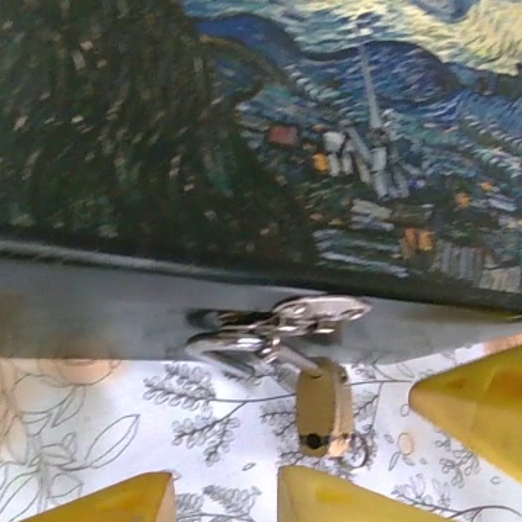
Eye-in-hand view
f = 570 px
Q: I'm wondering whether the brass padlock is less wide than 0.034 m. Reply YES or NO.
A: YES.
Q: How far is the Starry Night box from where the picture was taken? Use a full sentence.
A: From the lens, the Starry Night box is about 0.083 m away.
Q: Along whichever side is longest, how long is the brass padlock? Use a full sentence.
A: The span of the brass padlock along its longest direction is 0.029 m.
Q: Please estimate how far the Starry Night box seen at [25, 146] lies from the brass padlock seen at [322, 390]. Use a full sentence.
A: In the real scene, the Starry Night box seen at [25, 146] and the brass padlock seen at [322, 390] are separated by 0.120 m, point to point.
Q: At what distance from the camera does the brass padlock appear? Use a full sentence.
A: The brass padlock sits 0.173 m from the camera.
